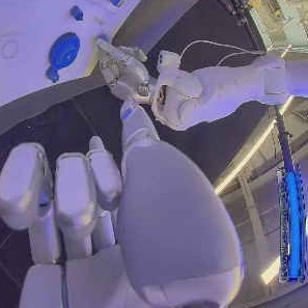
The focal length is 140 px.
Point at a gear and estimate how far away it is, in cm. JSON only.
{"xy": [62, 48], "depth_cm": 18.3}
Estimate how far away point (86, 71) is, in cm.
34.4
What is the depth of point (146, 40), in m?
0.500
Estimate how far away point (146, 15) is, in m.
0.328
